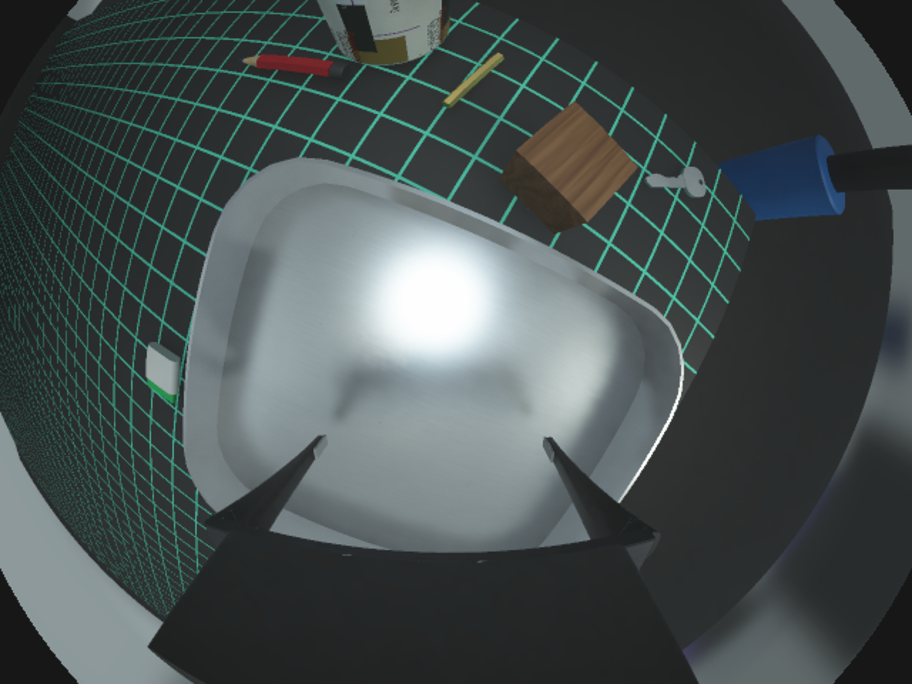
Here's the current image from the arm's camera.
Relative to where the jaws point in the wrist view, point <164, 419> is 1 cm down.
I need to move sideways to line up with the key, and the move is 15 cm right.
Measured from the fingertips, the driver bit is 19 cm away.
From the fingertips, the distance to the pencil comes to 22 cm.
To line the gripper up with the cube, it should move 5 cm right and 12 cm up.
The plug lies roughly 18 cm from the fingertips.
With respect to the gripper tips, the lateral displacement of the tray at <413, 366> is 1 cm left.
